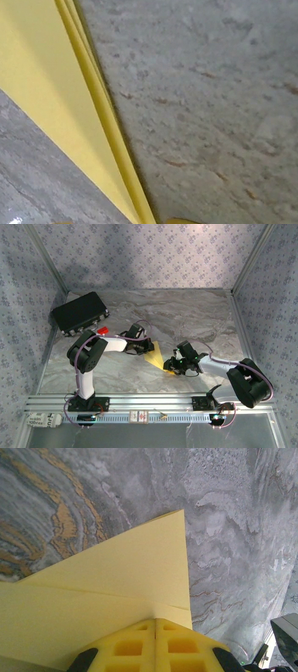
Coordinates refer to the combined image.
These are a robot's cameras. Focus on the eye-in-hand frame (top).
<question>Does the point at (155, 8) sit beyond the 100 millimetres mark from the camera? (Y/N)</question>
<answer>N</answer>
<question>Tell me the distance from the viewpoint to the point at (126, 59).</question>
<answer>roughly 81 millimetres</answer>
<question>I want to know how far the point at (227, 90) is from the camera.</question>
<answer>roughly 68 millimetres</answer>
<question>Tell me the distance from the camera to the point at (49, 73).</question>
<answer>roughly 101 millimetres</answer>
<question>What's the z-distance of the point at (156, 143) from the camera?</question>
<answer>roughly 86 millimetres</answer>
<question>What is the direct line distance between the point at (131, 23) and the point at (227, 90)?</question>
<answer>roughly 26 millimetres</answer>
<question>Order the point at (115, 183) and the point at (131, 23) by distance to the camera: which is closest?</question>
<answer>the point at (131, 23)</answer>
